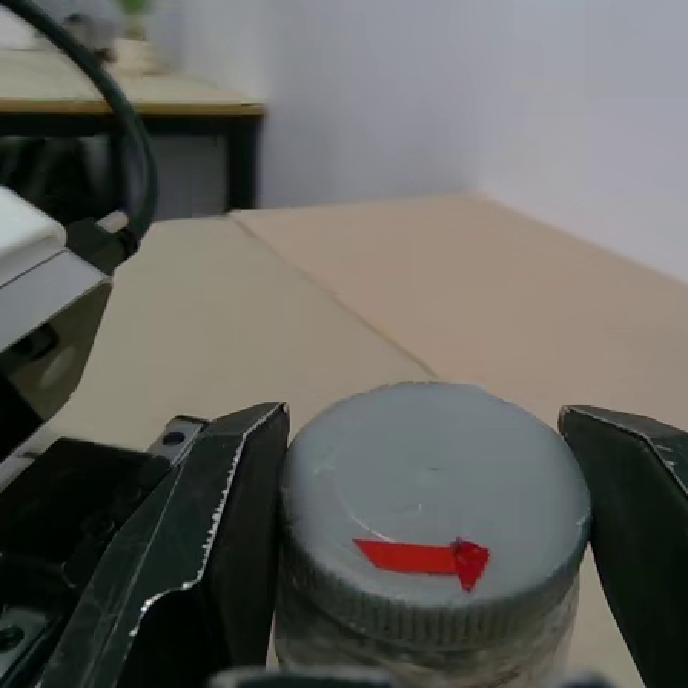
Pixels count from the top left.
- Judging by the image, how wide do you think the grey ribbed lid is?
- 4.1 cm
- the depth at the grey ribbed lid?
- 8.4 cm
